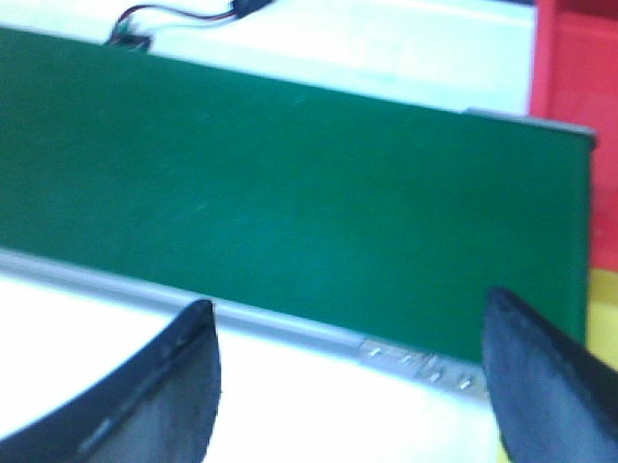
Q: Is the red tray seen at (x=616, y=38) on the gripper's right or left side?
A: right
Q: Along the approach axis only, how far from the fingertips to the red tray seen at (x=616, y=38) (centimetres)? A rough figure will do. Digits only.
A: 36
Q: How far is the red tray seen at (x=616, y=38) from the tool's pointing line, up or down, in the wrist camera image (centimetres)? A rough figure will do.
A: up 3
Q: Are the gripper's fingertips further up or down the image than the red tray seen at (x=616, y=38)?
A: down
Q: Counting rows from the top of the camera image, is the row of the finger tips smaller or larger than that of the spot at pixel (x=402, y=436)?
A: smaller
